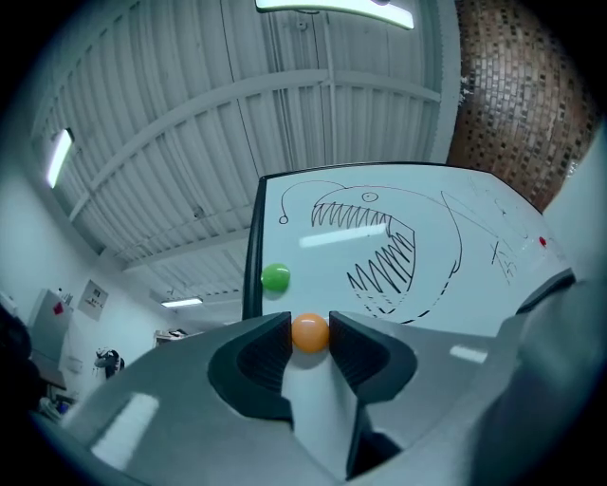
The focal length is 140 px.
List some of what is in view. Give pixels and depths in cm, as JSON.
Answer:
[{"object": "orange magnet", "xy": [311, 332], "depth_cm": 9.8}, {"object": "green magnet", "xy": [277, 278], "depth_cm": 13.4}]

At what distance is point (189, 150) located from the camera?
102.8 centimetres

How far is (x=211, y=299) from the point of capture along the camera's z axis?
8.790ft

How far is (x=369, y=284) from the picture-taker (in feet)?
0.418

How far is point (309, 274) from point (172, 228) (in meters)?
2.367

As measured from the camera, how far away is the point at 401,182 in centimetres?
26.9

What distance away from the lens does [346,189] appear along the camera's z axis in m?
0.259

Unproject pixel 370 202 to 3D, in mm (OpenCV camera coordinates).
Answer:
(107, -65, 221)

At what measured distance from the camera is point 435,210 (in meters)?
0.195

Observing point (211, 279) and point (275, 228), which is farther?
point (211, 279)

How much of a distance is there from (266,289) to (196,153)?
1.671m

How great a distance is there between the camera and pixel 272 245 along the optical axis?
17.6 cm

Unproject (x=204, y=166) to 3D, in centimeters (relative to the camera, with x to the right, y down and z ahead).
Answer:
(-103.5, -77.2, 118.5)

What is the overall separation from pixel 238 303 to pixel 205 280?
2.760 ft

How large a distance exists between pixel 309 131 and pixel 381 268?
4.964 ft

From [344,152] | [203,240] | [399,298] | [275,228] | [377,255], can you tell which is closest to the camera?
[399,298]

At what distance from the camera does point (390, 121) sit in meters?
1.155

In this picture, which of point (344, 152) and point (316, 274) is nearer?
point (316, 274)
